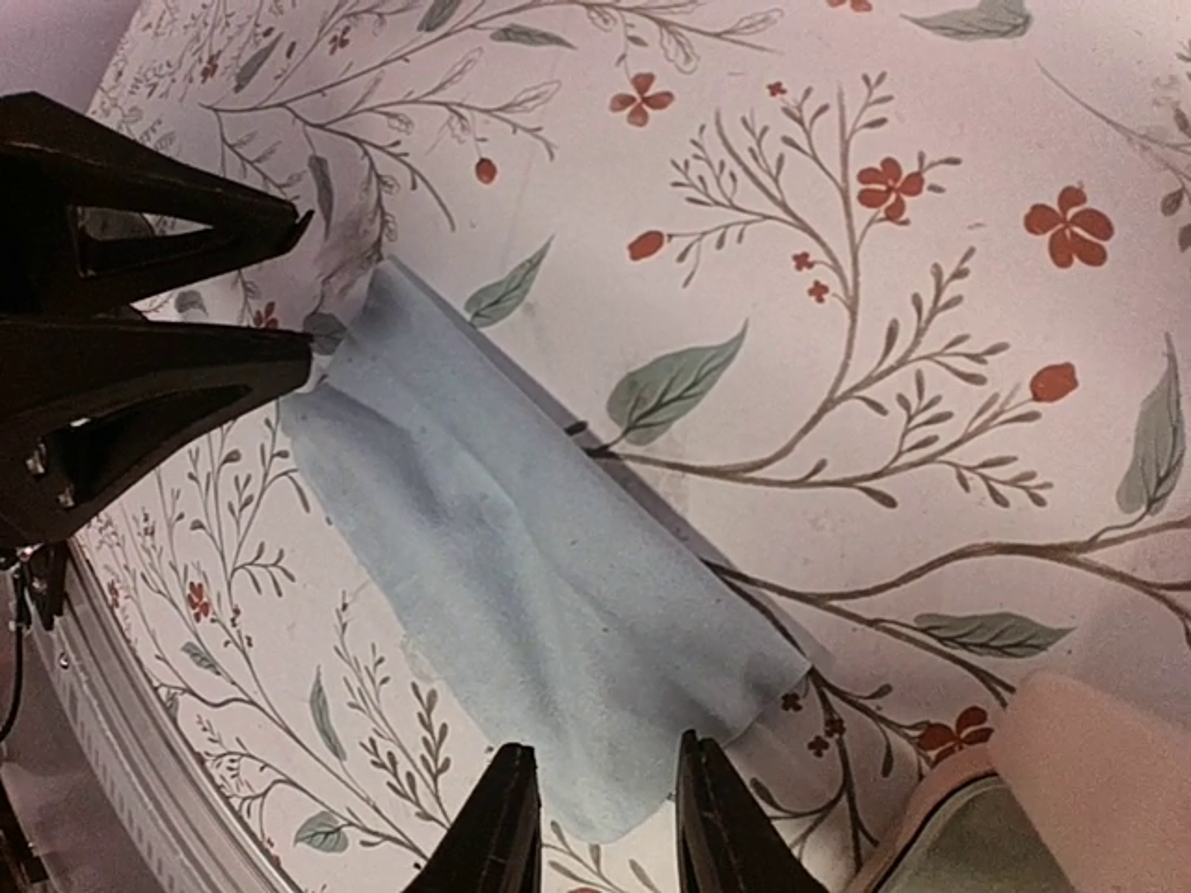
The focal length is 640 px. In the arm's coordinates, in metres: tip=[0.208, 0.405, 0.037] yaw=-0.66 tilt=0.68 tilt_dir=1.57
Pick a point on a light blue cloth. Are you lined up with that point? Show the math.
Light blue cloth: pixel (577, 631)
Where the gripper would land if lowered vertically: (667, 714)
Gap right in the picture ≈ -0.019 m
Gap up in the picture ≈ 0.016 m
Picture right, in the arm's axes = (cos(yaw), sin(yaw)) = (cos(-0.66), sin(-0.66)) = (0.790, -0.613)
Picture up, in the arm's axes = (-sin(yaw), cos(yaw)) = (0.613, 0.790)
Move = gap right × picture right + gap up × picture up = -0.019 × (0.790, -0.613) + 0.016 × (0.613, 0.790) = (-0.005, 0.024) m
Goal = tip + move = (0.208, 0.405) + (-0.005, 0.024) = (0.203, 0.429) m
Distance to move = √((-0.005)² + 0.024²) = 0.025 m
Lined up (within 0.02 m)? 0.025 ≥ 0.02, so no
